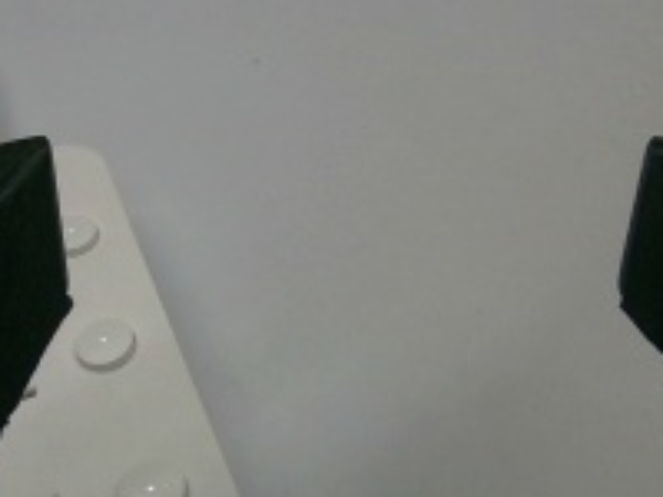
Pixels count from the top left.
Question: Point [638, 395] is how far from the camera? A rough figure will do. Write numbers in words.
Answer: eight inches

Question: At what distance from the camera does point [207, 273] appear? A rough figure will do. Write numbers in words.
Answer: nine inches

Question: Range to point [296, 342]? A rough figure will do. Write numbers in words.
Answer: nine inches

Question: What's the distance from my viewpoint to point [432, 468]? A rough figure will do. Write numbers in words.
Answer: eight inches

